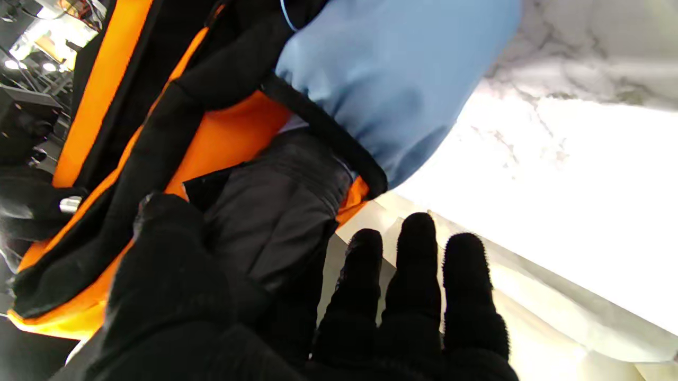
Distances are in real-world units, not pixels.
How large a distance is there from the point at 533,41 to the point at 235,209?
162 mm

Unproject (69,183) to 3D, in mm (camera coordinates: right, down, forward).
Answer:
(-201, -14, 218)

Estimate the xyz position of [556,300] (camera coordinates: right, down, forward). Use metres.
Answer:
(0.381, 0.168, 0.488)

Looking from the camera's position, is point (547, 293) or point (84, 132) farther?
point (547, 293)

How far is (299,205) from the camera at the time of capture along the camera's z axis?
0.302 feet

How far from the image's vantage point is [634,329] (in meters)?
0.42

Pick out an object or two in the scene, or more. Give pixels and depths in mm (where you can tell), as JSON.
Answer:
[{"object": "blue pocket", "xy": [392, 79]}, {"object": "dark folded umbrella", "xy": [276, 212], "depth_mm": 89}]

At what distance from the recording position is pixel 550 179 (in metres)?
0.22

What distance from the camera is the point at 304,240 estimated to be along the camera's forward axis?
90 mm

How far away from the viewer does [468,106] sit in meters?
0.21

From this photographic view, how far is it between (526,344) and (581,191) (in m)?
0.42

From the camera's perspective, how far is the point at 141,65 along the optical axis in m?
0.22

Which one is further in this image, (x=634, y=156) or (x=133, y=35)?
(x=133, y=35)

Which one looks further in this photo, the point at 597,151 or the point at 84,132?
the point at 84,132

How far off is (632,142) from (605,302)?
45.0 cm

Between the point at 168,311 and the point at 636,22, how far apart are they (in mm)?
182

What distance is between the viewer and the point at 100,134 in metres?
0.22

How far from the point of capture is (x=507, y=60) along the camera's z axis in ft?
0.53
